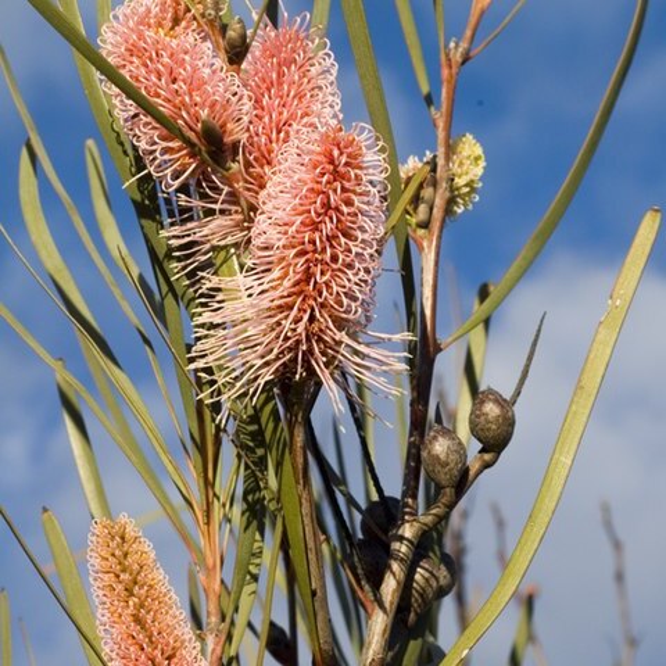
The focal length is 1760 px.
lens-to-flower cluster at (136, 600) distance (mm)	499
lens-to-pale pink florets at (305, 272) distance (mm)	491
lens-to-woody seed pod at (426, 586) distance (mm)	520
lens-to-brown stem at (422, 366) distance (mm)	528
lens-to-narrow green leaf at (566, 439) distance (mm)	499
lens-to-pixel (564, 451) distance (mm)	498
